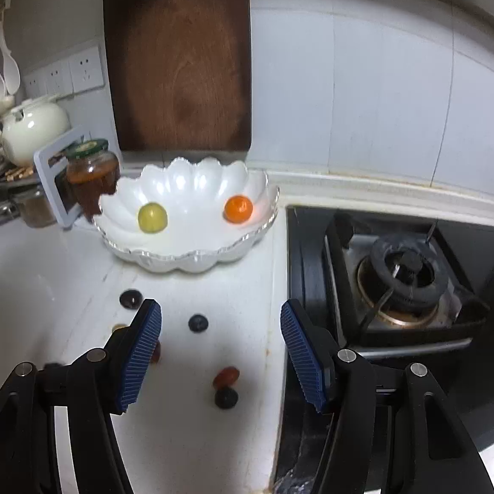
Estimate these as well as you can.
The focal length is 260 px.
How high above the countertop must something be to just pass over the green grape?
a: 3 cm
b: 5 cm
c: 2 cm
b
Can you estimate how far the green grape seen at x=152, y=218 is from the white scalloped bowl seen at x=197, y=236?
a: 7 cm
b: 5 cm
a
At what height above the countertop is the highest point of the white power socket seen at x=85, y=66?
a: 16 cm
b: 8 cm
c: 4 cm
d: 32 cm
d
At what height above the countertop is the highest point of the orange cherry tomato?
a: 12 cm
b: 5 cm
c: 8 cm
b
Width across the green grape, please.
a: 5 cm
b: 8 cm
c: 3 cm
a
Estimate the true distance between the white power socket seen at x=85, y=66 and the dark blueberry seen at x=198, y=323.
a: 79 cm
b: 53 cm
b
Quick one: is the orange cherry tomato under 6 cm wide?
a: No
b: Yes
b
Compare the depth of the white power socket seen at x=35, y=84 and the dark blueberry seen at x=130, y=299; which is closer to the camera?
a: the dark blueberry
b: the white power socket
a
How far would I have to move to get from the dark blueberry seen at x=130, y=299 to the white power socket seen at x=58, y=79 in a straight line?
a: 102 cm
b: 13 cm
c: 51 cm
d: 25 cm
c
